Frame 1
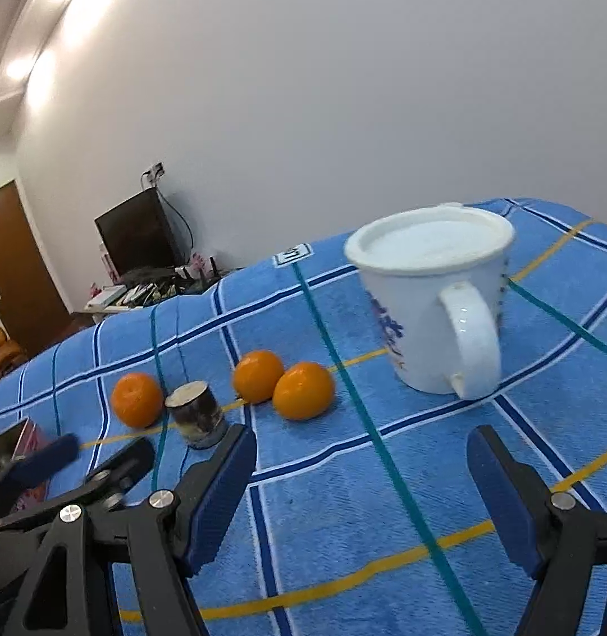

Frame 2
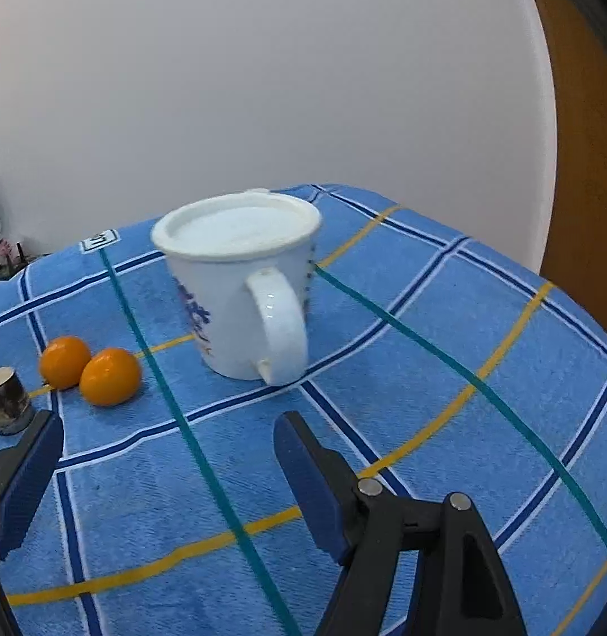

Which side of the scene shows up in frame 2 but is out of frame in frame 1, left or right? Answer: right
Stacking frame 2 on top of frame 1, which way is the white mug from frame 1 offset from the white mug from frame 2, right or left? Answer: right
